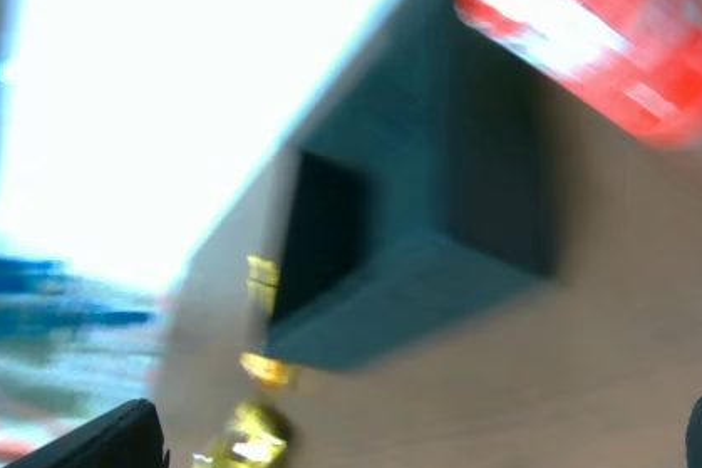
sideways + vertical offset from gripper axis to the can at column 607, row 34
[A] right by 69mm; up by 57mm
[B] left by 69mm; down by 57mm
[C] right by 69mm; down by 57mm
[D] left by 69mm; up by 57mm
A
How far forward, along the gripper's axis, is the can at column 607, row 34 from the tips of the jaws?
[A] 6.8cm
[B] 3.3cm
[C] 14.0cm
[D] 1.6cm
C
